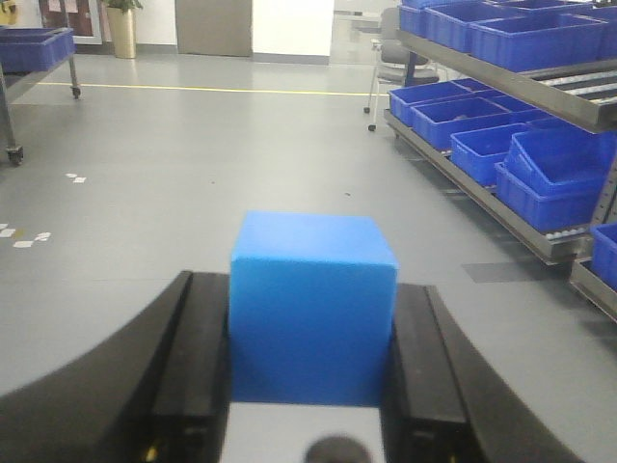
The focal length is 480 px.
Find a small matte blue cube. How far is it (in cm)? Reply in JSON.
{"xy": [313, 288], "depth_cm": 9.3}
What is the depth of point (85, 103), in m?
3.596
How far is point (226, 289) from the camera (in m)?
0.104
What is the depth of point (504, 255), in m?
2.080
